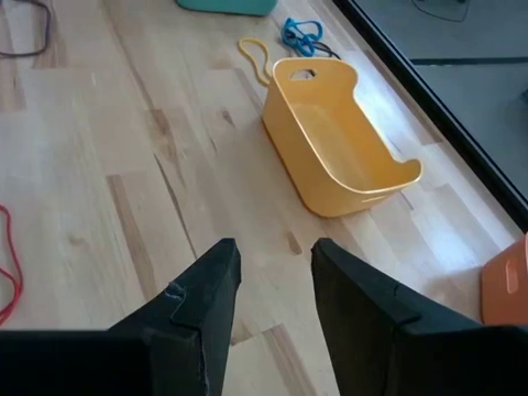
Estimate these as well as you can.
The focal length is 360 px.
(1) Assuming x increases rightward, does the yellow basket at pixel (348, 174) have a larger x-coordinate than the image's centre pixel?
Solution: yes
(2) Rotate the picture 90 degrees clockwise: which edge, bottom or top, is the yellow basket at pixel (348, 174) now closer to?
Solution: bottom
